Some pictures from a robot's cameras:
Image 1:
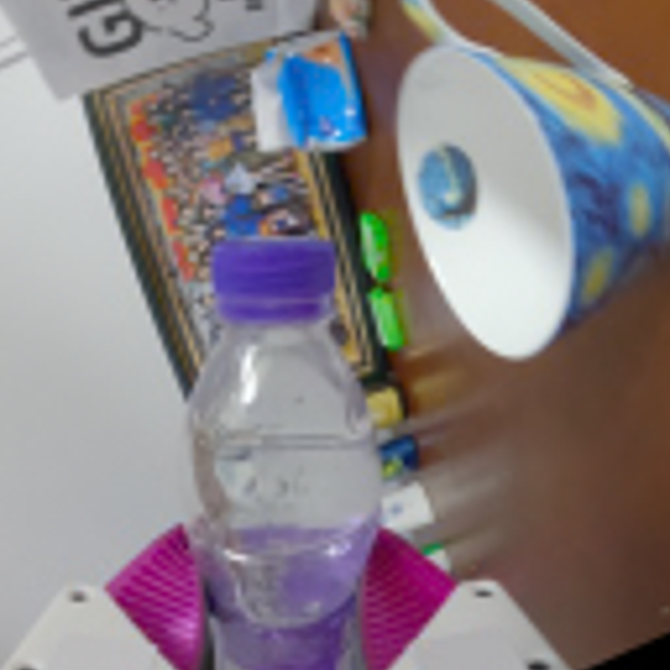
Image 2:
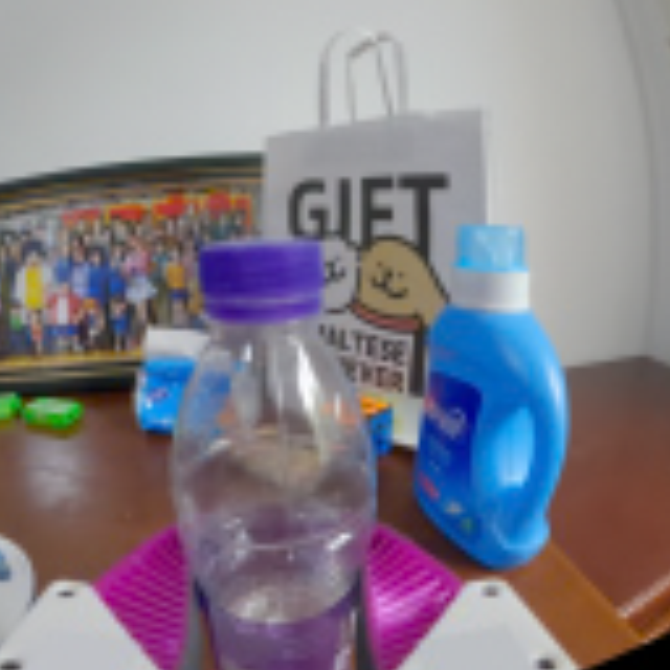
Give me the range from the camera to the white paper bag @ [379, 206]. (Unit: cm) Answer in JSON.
{"result_cm": 45.0}
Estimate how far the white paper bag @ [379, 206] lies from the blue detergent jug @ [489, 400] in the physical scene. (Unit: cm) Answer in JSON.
{"result_cm": 24.3}
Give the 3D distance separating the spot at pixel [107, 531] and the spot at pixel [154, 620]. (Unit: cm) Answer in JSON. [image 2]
{"result_cm": 30.5}
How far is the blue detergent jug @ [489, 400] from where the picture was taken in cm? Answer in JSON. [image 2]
{"result_cm": 28.7}
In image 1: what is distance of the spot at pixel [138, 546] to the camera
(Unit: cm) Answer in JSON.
{"result_cm": 88.7}
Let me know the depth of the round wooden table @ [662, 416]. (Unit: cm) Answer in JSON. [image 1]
{"result_cm": 18.6}
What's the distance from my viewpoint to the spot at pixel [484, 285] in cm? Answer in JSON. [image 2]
{"result_cm": 29.2}
